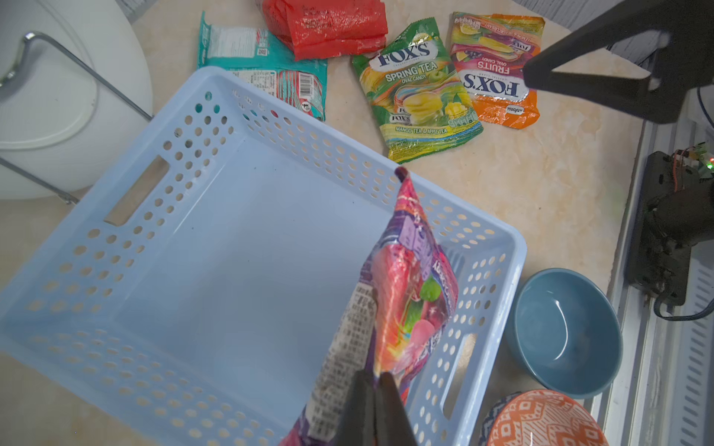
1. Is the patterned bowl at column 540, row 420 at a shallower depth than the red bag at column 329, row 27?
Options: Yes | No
Yes
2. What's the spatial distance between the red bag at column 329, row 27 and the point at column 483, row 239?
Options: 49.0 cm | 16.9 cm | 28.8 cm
28.8 cm
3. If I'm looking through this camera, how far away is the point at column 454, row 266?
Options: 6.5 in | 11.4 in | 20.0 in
11.4 in
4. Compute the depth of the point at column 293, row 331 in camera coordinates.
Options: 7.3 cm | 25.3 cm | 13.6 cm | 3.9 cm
25.3 cm
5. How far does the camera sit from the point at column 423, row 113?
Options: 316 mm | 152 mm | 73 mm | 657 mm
316 mm
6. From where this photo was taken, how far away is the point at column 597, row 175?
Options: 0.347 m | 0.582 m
0.347 m
